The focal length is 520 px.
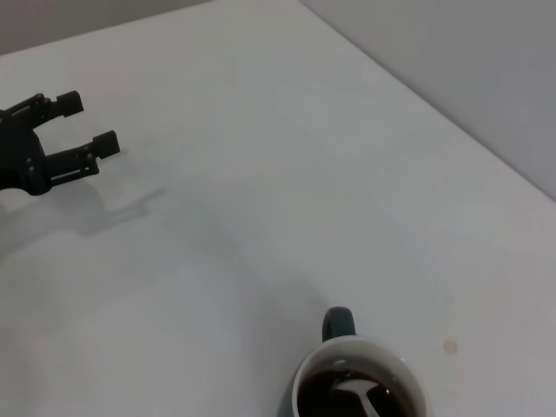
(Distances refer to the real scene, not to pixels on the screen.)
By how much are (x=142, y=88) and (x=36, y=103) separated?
0.17 m

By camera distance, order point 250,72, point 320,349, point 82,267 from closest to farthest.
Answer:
point 320,349, point 82,267, point 250,72

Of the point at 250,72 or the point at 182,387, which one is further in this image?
the point at 250,72

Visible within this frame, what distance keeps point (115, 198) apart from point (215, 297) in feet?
0.47

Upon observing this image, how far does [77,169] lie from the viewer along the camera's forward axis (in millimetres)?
401

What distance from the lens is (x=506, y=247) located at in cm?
48.4

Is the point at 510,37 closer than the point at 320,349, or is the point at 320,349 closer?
the point at 320,349

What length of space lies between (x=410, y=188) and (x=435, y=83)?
0.463 ft

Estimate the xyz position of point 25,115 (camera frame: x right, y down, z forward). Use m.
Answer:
(-0.210, -0.076, 0.431)

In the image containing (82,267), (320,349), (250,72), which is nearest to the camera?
(320,349)

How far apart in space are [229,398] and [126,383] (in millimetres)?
75

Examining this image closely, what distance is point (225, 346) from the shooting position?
401 mm

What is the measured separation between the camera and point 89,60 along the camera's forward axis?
62.1 centimetres

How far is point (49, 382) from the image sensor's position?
14.77 inches

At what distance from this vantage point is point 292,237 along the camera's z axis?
47.3cm

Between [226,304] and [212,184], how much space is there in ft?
0.43

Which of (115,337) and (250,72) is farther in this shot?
(250,72)

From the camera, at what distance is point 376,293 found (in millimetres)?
441

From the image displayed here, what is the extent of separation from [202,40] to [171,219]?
0.29m

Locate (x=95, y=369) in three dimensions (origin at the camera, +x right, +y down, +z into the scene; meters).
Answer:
(-0.136, 0.116, 0.383)

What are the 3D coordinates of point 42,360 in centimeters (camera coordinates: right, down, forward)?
(-17.6, 10.9, 38.6)

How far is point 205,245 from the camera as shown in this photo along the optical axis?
46.0 cm

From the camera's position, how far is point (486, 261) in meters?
0.47
